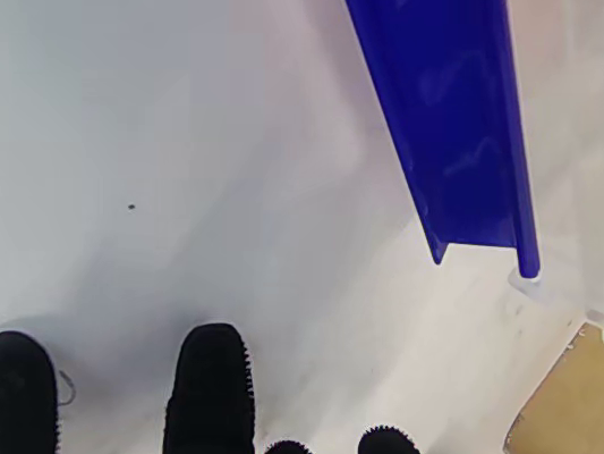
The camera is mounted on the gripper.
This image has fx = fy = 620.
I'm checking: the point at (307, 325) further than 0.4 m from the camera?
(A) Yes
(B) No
(B)

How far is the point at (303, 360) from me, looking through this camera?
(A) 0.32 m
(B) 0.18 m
(B)

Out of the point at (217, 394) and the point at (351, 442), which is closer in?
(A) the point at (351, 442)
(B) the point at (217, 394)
(B)

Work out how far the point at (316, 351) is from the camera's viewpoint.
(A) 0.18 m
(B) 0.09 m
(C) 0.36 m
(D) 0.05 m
(A)

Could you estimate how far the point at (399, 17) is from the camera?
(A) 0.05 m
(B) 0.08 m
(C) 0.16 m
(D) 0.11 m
(D)

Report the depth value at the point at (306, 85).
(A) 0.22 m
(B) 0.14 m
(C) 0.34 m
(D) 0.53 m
(B)

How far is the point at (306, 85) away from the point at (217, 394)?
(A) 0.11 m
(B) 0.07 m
(B)

